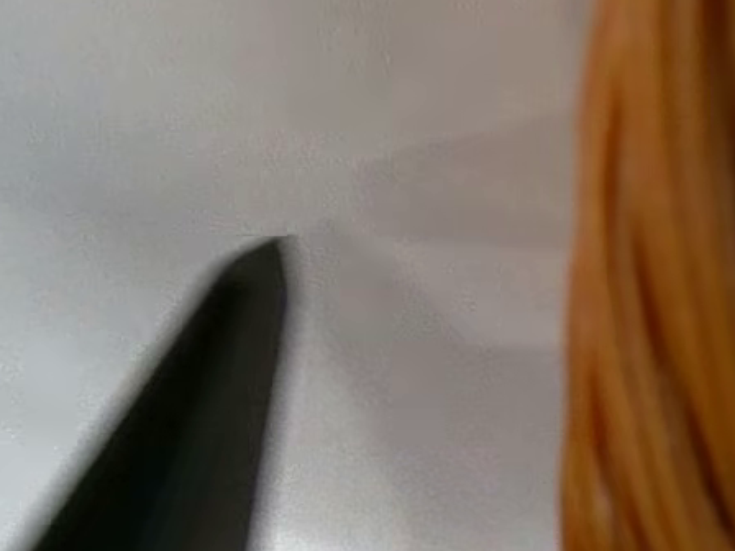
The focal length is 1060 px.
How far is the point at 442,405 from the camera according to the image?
0.15 meters

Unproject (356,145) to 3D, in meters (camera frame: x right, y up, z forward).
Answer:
(-0.001, 0.015, 0.126)

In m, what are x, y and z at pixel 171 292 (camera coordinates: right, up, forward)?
(-0.025, -0.002, 0.141)

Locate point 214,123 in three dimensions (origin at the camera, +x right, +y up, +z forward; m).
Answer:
(-0.017, 0.017, 0.125)

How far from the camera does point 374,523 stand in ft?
0.57

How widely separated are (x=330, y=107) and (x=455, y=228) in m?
0.02

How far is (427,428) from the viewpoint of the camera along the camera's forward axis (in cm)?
15.9

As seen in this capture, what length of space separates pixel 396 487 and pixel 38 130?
0.08 m

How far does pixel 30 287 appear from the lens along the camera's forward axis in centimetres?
14.1

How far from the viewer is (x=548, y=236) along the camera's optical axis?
0.14m

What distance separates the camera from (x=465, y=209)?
0.13m

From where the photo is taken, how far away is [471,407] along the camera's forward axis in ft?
0.51

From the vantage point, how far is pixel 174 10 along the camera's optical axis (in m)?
0.12

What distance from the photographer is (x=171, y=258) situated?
137 millimetres
